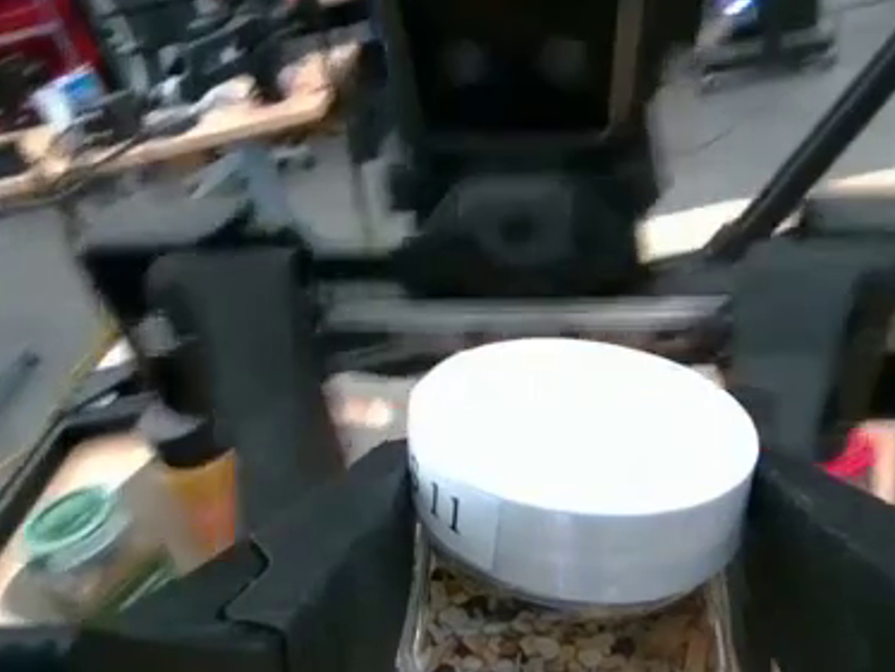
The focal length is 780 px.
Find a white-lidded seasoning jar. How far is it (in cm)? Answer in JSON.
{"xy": [585, 448], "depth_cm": 9.4}
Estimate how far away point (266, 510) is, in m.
0.130
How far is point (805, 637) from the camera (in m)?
0.084
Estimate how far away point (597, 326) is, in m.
0.165
